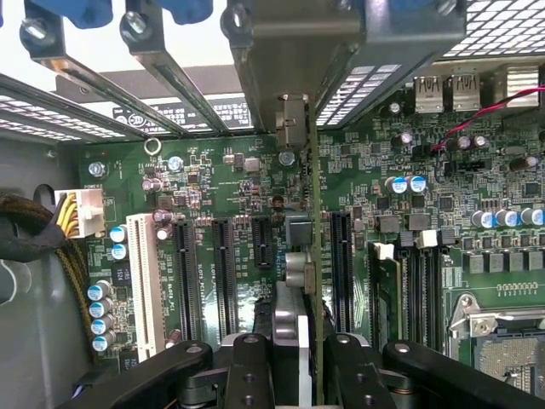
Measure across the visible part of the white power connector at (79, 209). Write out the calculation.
Actual span ≈ 2.2 cm
Opposite edges: (78, 189), (82, 237)
Span in pixels = √((82 − 78)² + (237 − 189)²) = 48 px
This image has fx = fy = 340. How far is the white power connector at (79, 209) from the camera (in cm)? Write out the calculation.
Depth = focal length × actual span ÷ span in pixels = 340 × 2.2 ÷ 48 = 15.6 cm
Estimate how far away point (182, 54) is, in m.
0.07
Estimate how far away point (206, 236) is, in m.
0.18
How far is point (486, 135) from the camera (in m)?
0.17
